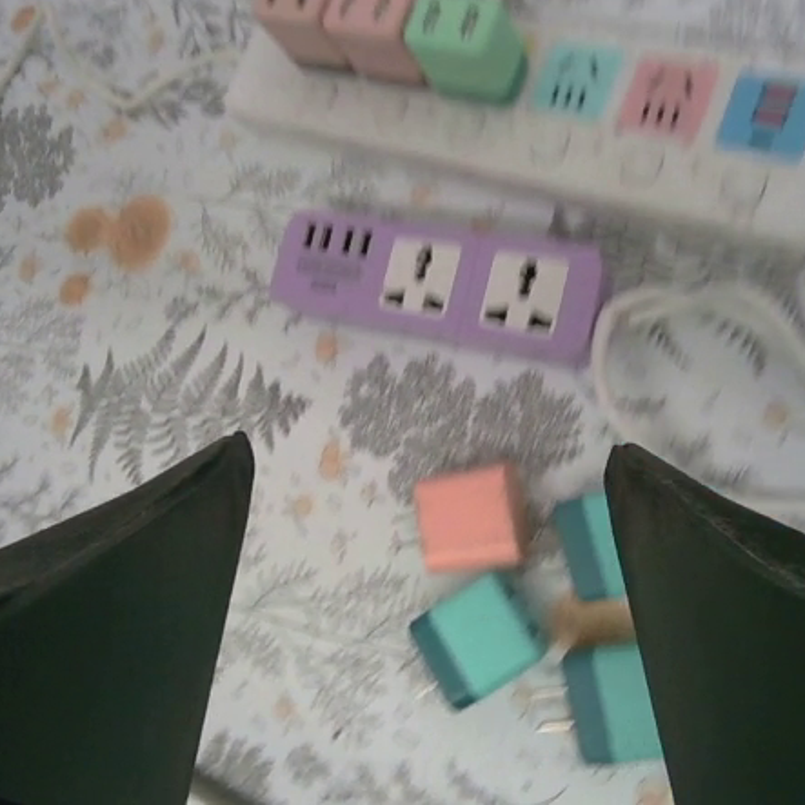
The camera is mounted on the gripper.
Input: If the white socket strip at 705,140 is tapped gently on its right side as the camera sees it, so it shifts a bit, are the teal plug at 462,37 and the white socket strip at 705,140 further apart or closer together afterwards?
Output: Closer together
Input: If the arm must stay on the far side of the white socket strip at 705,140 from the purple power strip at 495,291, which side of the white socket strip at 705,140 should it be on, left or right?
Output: Right
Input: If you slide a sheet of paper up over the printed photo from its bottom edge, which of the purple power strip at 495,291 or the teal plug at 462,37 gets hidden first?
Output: The purple power strip
